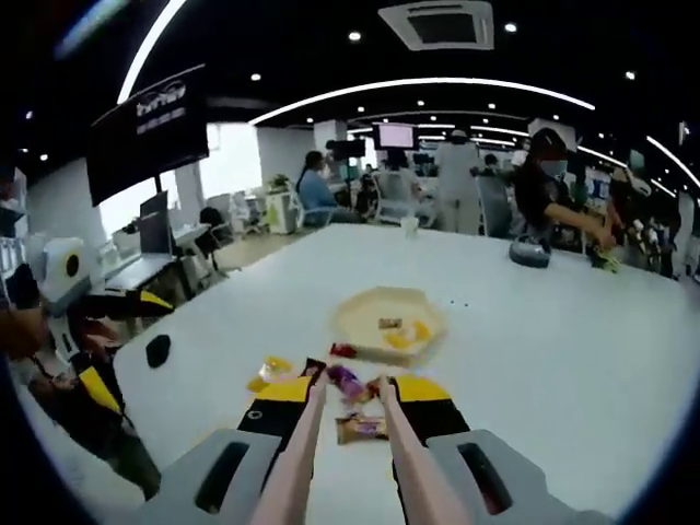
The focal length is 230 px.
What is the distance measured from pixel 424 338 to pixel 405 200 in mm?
1960

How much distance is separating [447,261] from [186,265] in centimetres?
257.9

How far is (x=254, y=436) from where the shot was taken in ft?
0.173

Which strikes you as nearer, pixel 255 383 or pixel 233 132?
pixel 255 383

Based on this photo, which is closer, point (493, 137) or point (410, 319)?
point (410, 319)

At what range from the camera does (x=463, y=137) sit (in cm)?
181.2

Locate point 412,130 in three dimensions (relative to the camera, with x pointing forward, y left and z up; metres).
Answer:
(2.442, -0.730, 1.743)

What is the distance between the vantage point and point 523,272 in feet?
1.935

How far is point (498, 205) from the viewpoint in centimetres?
111.3

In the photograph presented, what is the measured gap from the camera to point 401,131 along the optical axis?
95.16 inches

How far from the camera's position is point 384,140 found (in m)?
2.416

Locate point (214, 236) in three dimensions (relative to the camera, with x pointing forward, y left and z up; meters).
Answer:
(2.012, 1.399, 0.340)

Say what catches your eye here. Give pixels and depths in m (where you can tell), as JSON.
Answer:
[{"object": "beige shallow container", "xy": [361, 307], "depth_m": 0.494}, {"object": "paper cup", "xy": [410, 228], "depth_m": 0.912}, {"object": "white table", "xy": [569, 361]}]

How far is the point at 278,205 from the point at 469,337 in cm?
391.1

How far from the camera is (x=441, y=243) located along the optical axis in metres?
0.863

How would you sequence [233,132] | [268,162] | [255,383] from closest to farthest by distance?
1. [255,383]
2. [233,132]
3. [268,162]

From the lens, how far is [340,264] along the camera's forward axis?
0.743 m

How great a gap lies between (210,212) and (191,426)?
2.456 meters
